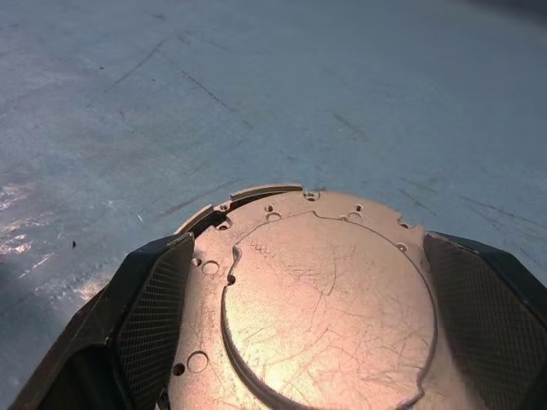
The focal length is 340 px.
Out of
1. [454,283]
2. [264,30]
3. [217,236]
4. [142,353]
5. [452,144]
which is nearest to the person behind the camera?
[142,353]

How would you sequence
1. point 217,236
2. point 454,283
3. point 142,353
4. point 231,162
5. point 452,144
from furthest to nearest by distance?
point 452,144 > point 231,162 > point 217,236 > point 454,283 > point 142,353

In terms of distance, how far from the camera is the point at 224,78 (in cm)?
23.0

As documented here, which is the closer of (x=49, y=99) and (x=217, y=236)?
(x=217, y=236)

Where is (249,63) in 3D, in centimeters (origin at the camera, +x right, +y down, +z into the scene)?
(-1.5, -10.5, 24.5)

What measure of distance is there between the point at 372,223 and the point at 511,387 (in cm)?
5.5

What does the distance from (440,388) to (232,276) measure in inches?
2.19

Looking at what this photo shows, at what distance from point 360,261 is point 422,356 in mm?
27

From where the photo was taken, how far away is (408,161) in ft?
0.632

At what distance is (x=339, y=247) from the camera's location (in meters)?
0.098

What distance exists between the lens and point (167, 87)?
0.218 m

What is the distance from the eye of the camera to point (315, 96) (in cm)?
22.6

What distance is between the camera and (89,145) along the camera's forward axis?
17.9 centimetres

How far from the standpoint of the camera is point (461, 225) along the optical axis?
0.546 feet

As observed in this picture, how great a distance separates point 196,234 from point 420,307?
7.2 centimetres

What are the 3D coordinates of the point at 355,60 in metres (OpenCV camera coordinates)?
(0.066, -0.115, 0.261)

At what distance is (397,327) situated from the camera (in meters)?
0.083

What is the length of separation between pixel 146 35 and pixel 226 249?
229 millimetres

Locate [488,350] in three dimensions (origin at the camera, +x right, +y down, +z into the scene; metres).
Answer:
(0.047, 0.031, 0.072)

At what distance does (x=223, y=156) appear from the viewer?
0.601 feet

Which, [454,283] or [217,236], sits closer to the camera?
[454,283]

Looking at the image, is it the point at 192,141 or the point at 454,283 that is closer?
the point at 454,283

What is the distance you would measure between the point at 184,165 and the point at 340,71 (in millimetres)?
144
